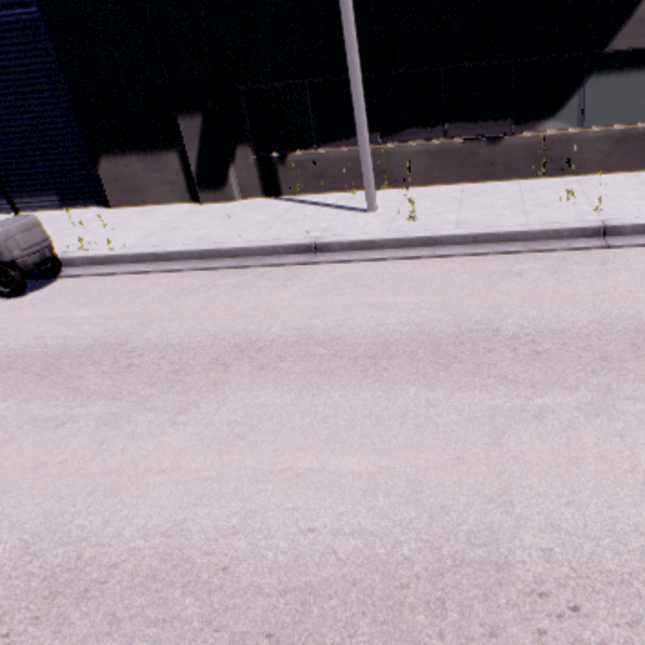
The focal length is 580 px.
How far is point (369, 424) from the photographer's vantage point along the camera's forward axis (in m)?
5.61

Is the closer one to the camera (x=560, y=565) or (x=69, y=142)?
(x=560, y=565)

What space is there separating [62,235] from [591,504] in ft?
41.9

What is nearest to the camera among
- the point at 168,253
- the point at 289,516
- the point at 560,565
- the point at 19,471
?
the point at 560,565

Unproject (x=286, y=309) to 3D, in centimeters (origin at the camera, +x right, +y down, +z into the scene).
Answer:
(-45, -14, 870)

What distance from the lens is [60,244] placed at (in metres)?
13.2

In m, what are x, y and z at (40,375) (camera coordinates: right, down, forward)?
(-3.42, 0.72, 7.96)

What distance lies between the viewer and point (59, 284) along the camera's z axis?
453 inches

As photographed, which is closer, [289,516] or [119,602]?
[119,602]

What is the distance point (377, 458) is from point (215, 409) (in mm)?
2082

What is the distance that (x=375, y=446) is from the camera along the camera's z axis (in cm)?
527

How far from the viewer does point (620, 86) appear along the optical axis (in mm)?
11867

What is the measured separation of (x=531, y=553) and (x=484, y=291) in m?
4.95

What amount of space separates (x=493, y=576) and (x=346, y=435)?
2.17m

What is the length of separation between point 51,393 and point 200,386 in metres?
1.83

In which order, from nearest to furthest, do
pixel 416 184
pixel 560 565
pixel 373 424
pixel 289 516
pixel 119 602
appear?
1. pixel 560 565
2. pixel 119 602
3. pixel 289 516
4. pixel 373 424
5. pixel 416 184

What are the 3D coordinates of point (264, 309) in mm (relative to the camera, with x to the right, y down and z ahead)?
(-771, -135, 8839)

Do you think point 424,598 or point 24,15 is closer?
point 424,598

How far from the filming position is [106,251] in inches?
473

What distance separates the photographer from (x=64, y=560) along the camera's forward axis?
4686 millimetres

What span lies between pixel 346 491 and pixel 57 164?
1412cm

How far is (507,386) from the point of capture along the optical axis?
19.0 feet

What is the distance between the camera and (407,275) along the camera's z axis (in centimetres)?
926
